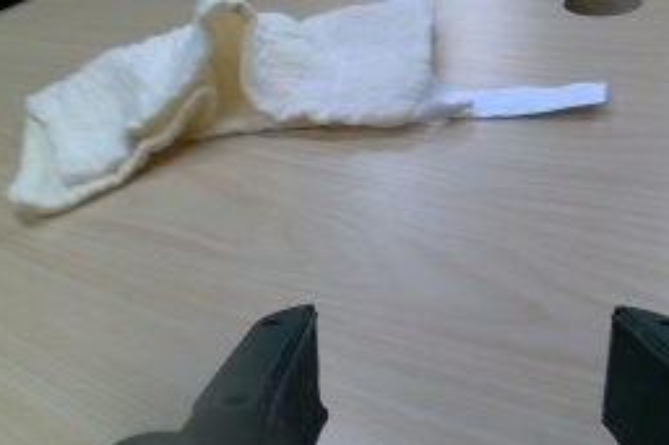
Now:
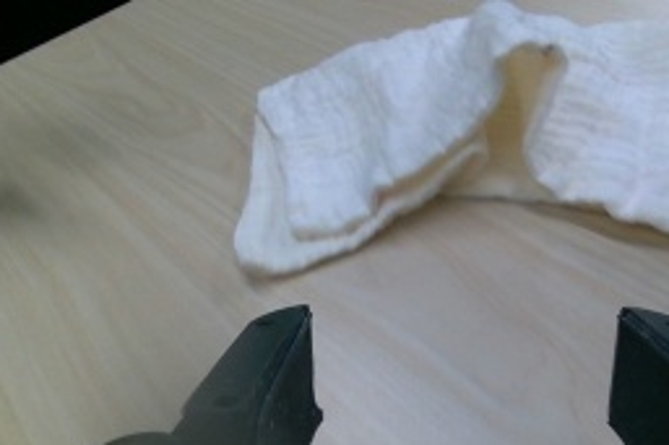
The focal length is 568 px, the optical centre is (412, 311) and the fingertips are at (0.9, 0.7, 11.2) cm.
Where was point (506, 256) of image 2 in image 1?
[243, 166]
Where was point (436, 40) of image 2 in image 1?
[177, 38]
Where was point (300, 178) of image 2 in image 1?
[67, 143]
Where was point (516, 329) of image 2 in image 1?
[249, 203]
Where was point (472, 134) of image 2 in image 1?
[198, 79]
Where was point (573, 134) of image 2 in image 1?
[288, 81]
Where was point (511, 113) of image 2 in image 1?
[231, 67]
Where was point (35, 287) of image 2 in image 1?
out of view
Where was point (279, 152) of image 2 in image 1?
[48, 132]
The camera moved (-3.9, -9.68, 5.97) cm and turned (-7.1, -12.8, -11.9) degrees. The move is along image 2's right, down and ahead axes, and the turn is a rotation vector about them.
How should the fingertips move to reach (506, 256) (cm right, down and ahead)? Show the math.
Match in image 1: (243, 166)
Lens distortion: small
With the camera's turn undone = (243, 166) rotated by (7.1, 12.8, 11.9) degrees = (410, 76)
Shift in y = 76 - 256 = -180 px
Pixels from centre = 76 - 311 = -235 px
Depth = (focal length × move down - pixels from centre × move ahead) / shift = (568 × (-9.68) - (-235) × 5.97) / (-180) = (-5498.24 - (-1402.95)) / (-180) = -4095.29 / (-180) = 22.8 cm
Right of the camera = (x - centre x) × depth / focal length = (506 - 412) × 22.8 / 568 = 3.8 cm
Down from the camera = (y - centre y) × depth / focal length = (256 - 311) × 22.8 / 568 = -2.2 cm
Offset = (right, down, depth) - fingertips = (3.8, -2.2, 22.8) - (0.9, 0.7, 11.2) = (2.9, -2.9, 11.6) cm
If I closed now, would that point be between the fingertips? no
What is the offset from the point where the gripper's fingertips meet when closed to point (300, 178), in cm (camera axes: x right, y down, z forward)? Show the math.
Match in image 1: (67, 143)
Lens distortion: small
With the camera's turn undone = (67, 143) rotated by (7.1, 12.8, 11.9) degrees = (255, 31)
Shift in y = 31 - 178 = -147 px
Pixels from centre = 31 - 311 = -280 px
Depth = (focal length × move down - pixels from centre × move ahead) / shift = (568 × (-9.68) - (-280) × 5.97) / (-147) = (-5498.24 - (-1671.6)) / (-147) = -3826.64 / (-147) = 26.0 cm
Right of the camera = (x - centre x) × depth / focal length = (300 - 412) × 26.0 / 568 = -5.1 cm
Down from the camera = (y - centre y) × depth / focal length = (178 - 311) × 26.0 / 568 = -6.1 cm
Offset = (right, down, depth) - fingertips = (-5.1, -6.1, 26.0) - (0.9, 0.7, 11.2) = (-6.0, -6.8, 14.8) cm
If I closed now, would that point be between the fingertips? no
